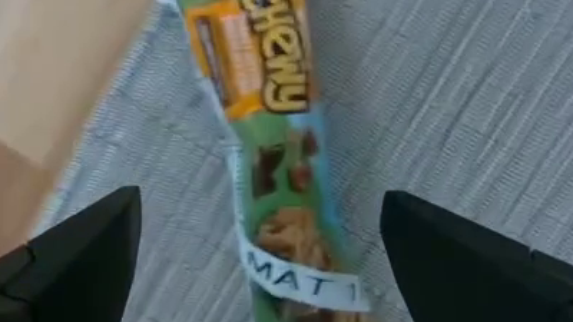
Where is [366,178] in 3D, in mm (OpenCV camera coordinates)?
(24, 5, 147)

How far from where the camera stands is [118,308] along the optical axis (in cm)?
9.0

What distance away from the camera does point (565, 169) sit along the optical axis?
146mm

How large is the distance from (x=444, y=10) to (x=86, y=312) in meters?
0.124

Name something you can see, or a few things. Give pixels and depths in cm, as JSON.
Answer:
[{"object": "angled bar", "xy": [268, 143], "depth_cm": 12.2}]

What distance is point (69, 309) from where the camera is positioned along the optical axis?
6.7cm

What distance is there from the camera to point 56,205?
5.91 inches

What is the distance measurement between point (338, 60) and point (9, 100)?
0.110 meters

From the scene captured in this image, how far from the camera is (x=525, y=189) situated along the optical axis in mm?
147

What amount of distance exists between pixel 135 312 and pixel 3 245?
5.2cm

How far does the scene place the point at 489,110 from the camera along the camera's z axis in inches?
5.68

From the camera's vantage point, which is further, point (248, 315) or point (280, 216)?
point (248, 315)

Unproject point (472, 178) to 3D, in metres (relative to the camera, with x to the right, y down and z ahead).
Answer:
(0.055, 0.005, 0.147)

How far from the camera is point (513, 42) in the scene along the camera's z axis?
14.1 cm

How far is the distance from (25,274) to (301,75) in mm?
80

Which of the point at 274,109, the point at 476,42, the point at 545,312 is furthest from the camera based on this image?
the point at 476,42

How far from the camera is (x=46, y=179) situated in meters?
0.149
